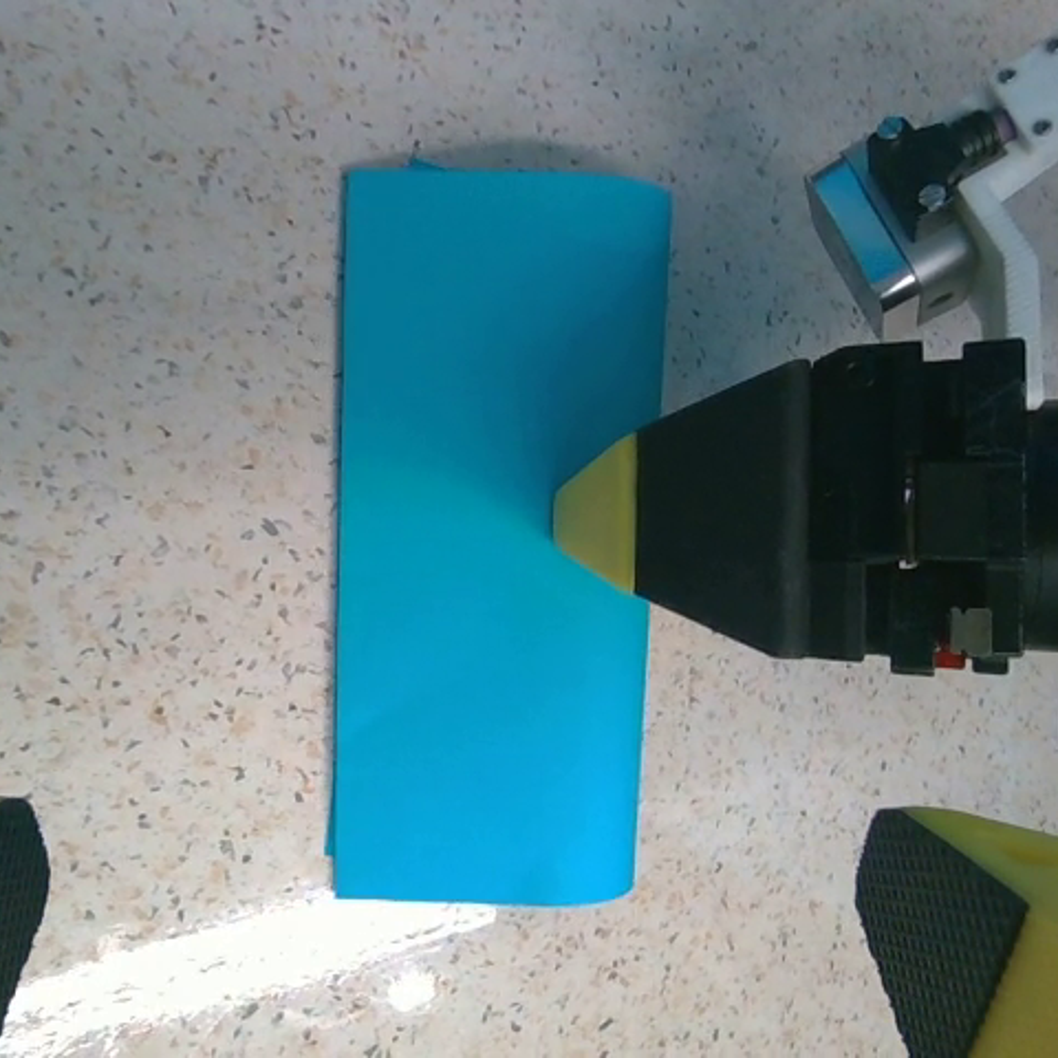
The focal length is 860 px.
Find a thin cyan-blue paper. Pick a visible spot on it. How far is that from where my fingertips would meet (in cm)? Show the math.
Where the fingertips would meet: at (450, 843), depth ~ 9.3 cm
Thin cyan-blue paper: at (505, 296), depth ~ 24.1 cm
Ahead = object depth - fingertip depth = 24.1 - 9.3 = 14.8 cm
Right of the fingertips ~ 1.8 cm
Down from the fingertips ~ -9.9 cm
Straight-line distance = sqrt(ahead**2 + right**2 + down**2) = sqrt(14.8**2 + 1.8**2 + (-9.9)**2) = 17.9 cm
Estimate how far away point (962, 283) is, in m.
0.206
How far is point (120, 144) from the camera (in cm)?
20.1
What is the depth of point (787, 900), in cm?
30.1
